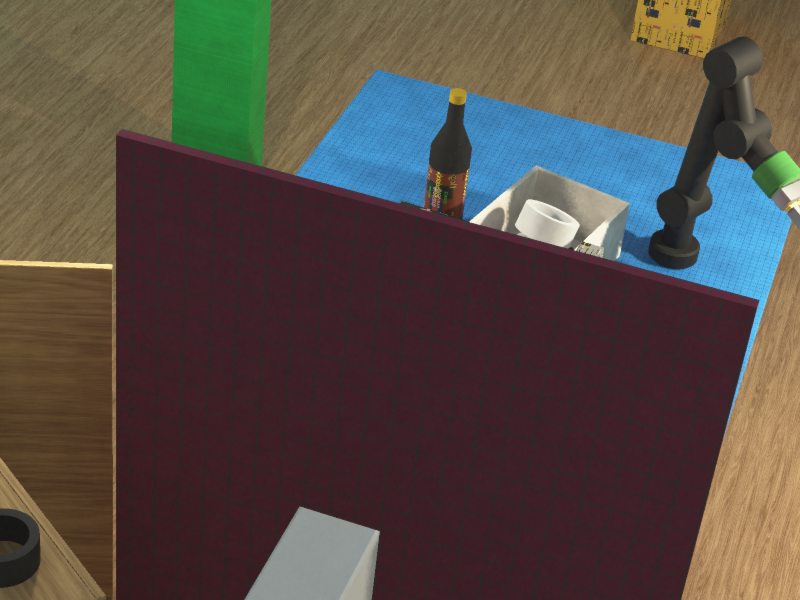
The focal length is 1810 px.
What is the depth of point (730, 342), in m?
2.503
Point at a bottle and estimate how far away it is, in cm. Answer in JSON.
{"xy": [449, 161], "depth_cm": 329.8}
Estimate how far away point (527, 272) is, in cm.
255.2
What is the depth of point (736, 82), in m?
3.143
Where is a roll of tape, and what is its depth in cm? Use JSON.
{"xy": [546, 224], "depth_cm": 323.1}
